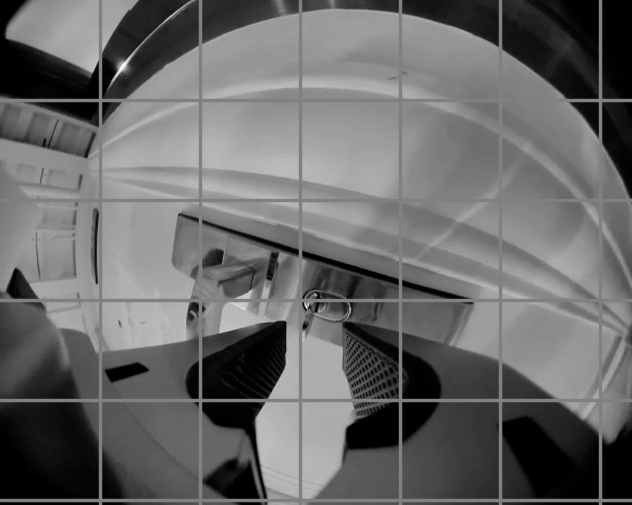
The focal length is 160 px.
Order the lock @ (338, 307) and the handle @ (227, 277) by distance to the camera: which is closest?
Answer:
the handle
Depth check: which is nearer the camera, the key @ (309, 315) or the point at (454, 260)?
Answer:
That would be the point at (454, 260).
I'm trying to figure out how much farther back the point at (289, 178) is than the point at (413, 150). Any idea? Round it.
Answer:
It's 1 inch farther away.
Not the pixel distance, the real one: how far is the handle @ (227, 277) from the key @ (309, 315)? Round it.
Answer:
I'd say 3 inches.
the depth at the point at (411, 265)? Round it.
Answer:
About 5 inches.
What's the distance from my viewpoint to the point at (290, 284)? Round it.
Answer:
About 5 inches from the camera.
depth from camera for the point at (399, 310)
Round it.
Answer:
5 inches or so.
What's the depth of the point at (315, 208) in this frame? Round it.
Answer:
Its depth is about 4 inches.
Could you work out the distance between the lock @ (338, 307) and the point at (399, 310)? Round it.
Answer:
Approximately 2 inches.
